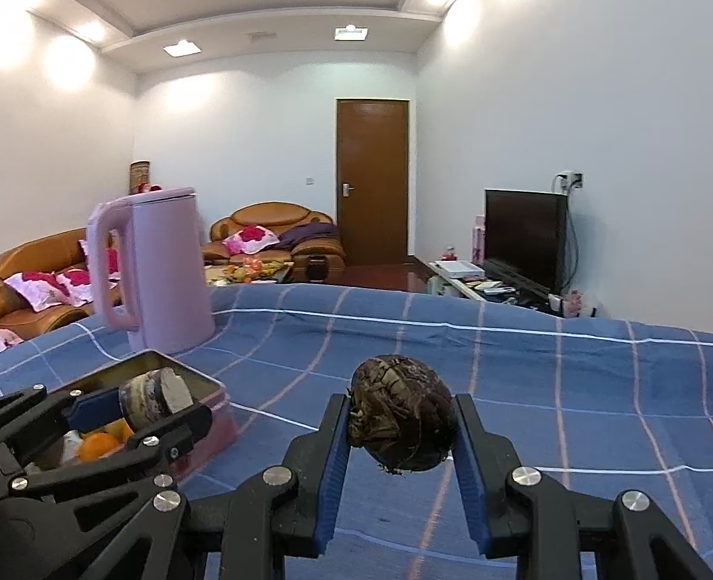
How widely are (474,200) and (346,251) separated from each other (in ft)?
6.893

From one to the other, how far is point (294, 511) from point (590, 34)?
6.124 ft

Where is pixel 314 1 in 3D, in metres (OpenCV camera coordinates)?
(-0.490, -2.792, 2.805)

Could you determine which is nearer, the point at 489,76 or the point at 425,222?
the point at 489,76

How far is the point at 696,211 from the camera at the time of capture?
0.775m

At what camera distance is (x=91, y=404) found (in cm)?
14.9

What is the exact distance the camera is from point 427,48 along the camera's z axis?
349.0 cm

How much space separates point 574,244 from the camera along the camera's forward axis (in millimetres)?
1471

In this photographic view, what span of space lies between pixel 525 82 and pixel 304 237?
248.0 cm

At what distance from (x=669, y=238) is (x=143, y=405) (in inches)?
55.02

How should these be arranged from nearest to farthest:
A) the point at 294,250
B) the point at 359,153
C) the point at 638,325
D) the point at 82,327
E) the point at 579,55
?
the point at 638,325 < the point at 82,327 < the point at 579,55 < the point at 294,250 < the point at 359,153

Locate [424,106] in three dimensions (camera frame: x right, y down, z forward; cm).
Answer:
(71.4, -208.2, 380.3)

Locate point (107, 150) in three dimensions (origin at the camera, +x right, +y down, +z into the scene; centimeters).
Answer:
(-283.9, -158.1, 329.5)

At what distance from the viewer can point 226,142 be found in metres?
4.021

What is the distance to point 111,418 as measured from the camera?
16.0 cm

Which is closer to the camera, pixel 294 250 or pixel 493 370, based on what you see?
pixel 493 370

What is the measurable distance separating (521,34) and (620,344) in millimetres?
2174

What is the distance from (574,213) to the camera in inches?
58.13

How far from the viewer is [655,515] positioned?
0.149ft

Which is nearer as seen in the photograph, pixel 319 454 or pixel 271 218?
pixel 319 454

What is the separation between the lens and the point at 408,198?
14.608ft

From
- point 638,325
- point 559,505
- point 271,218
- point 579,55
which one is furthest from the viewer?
point 271,218

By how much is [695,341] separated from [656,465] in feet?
0.603
